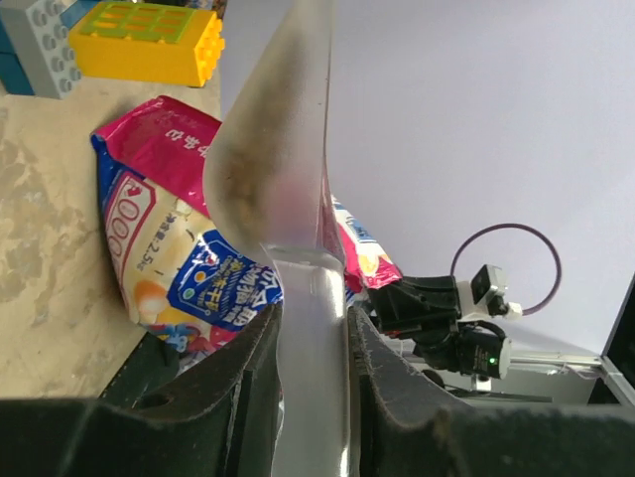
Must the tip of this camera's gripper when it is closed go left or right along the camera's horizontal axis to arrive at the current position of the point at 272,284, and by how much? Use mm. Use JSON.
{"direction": "left", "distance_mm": 41}

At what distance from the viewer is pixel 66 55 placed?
1.044ft

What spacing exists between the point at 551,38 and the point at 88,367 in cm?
89.4

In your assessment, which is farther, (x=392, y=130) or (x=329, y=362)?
(x=392, y=130)

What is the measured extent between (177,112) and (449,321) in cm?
40.0

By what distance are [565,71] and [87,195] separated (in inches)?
32.49

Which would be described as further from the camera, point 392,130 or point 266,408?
point 392,130

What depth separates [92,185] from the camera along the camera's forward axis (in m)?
0.440

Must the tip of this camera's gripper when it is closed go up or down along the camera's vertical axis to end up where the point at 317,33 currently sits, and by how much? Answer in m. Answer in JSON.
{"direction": "up", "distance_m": 0.090}

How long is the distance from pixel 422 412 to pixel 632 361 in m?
3.277

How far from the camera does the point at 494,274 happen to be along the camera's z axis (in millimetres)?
515

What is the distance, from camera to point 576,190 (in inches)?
34.10

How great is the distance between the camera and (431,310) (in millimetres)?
520

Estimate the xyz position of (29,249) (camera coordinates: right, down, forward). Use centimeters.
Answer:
(-23.6, 1.0, 35.8)

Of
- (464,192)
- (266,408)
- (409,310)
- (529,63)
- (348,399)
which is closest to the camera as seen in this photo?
(266,408)

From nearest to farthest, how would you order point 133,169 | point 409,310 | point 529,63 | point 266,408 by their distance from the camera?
point 266,408, point 133,169, point 409,310, point 529,63

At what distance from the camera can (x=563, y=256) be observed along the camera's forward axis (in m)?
0.928

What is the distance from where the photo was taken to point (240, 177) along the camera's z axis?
13.9cm

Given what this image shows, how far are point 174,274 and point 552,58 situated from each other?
774mm

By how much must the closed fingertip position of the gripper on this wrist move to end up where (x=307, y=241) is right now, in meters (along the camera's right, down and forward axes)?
(-0.002, -0.025, -0.012)

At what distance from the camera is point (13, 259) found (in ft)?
1.119

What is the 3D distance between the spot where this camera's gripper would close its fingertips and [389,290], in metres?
0.388

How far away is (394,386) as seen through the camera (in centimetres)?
8.0

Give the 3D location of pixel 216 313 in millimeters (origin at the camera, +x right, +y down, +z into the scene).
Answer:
(-101, 75, 433)

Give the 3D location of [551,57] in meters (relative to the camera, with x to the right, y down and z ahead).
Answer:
(0.438, -0.339, 0.774)

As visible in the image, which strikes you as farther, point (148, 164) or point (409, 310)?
point (409, 310)

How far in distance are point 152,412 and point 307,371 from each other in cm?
6.8
